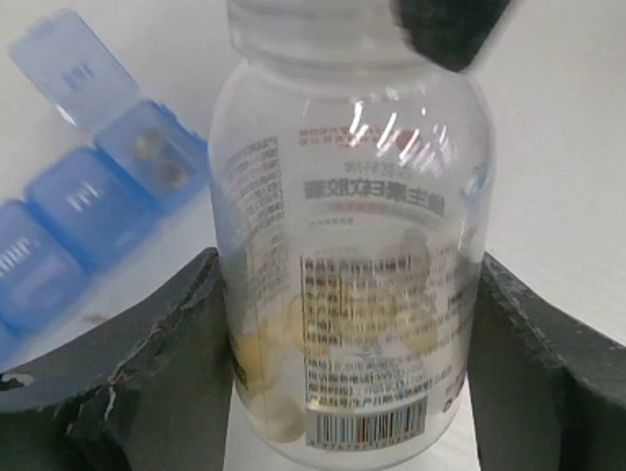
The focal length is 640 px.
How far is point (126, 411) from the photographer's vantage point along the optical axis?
0.078 metres

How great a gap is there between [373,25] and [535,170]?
0.187 meters

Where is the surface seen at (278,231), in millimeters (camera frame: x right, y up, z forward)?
(-5, 1, 99)

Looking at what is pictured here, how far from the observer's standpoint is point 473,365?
0.132 meters

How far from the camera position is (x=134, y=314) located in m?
0.105

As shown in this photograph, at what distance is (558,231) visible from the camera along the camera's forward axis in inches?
9.39

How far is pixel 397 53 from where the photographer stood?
0.268 ft

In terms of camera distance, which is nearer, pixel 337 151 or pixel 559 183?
pixel 337 151

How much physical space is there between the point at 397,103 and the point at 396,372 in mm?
49

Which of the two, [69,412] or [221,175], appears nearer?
[69,412]

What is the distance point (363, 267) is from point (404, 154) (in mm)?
19

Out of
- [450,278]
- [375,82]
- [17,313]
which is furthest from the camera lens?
[17,313]

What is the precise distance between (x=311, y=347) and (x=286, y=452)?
0.105 ft

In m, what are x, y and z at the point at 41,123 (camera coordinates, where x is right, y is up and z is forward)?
(-0.109, 0.045, 0.261)

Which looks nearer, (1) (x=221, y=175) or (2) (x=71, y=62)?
(1) (x=221, y=175)

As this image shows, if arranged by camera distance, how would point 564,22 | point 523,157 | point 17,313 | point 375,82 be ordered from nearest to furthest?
point 375,82
point 17,313
point 523,157
point 564,22

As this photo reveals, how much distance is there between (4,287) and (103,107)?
0.233ft

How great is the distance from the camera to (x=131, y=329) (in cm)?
9.8

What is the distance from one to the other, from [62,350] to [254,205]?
0.034 m

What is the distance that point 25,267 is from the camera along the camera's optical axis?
213 mm

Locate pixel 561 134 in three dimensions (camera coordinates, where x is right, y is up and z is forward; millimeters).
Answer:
(102, 41, 255)

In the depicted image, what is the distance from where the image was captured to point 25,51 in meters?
0.224

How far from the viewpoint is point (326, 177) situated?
0.301ft
